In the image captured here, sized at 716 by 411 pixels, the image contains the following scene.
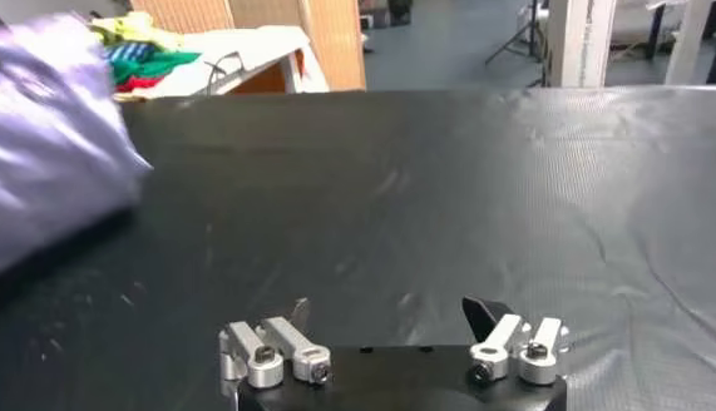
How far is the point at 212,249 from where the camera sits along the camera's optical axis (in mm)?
377

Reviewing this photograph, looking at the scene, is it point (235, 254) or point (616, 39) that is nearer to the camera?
point (235, 254)

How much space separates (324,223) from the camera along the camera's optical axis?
1.251ft

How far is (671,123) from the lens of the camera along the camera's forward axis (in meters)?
0.422

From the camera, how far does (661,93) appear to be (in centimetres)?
48.0

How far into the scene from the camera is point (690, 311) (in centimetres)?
24.2

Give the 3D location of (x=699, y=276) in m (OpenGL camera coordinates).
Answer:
(0.223, -0.046, -0.262)

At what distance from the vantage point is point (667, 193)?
33.3 cm

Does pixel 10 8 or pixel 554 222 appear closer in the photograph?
pixel 554 222

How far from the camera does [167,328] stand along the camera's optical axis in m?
0.305

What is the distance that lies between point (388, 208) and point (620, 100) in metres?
0.328

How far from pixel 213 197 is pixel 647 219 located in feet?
1.343

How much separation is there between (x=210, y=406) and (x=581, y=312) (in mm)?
235

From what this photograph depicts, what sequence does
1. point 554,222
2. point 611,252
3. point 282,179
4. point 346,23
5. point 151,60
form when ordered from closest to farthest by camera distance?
point 611,252
point 554,222
point 282,179
point 151,60
point 346,23

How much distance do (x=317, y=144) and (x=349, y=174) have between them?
97mm

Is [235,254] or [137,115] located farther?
[137,115]

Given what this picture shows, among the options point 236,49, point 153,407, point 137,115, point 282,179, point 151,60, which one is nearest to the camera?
point 153,407

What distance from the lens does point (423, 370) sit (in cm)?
14.9

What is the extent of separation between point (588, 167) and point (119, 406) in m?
0.420

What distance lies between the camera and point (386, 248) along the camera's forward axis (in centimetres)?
33.8

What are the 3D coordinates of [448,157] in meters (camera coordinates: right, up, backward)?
(0.097, 0.052, -0.442)

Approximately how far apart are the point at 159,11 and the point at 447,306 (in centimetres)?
254.9

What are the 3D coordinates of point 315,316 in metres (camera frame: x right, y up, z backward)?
(-0.030, -0.078, -0.290)
